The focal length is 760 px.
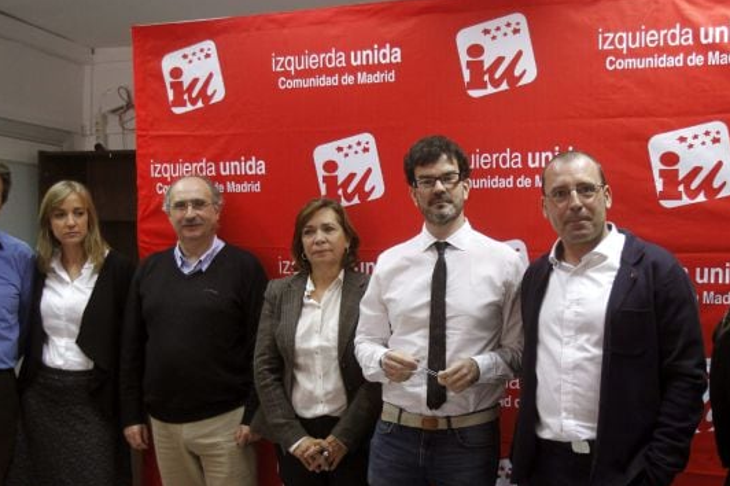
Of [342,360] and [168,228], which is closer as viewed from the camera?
[342,360]

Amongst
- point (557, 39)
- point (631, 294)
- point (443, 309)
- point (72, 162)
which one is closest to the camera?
point (631, 294)

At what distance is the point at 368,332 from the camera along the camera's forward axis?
7.65 feet

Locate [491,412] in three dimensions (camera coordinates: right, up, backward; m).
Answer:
(0.37, -0.50, -2.20)

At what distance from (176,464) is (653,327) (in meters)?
1.75

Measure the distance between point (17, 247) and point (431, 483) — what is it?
1.77 meters

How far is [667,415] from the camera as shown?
1796mm

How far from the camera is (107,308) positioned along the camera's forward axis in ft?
9.08

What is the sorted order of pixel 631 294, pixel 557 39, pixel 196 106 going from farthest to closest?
1. pixel 196 106
2. pixel 557 39
3. pixel 631 294

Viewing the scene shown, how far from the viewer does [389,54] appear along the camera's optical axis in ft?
9.19

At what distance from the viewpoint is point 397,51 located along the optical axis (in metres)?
2.79

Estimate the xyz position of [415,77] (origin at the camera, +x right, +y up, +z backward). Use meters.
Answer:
(0.18, 0.59, -2.77)

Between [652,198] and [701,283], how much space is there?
316 millimetres

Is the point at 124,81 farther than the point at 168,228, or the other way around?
the point at 124,81

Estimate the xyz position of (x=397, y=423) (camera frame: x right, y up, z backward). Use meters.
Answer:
(0.10, -0.53, -2.22)

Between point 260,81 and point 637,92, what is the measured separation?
1396 millimetres

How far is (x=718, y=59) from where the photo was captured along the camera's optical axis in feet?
7.86

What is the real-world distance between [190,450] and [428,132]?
1415 mm

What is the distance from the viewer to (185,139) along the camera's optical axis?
3.11 metres

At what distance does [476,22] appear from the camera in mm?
2675

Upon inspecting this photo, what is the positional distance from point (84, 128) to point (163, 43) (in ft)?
7.30

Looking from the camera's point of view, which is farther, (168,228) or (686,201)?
(168,228)

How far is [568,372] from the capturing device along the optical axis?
1908mm
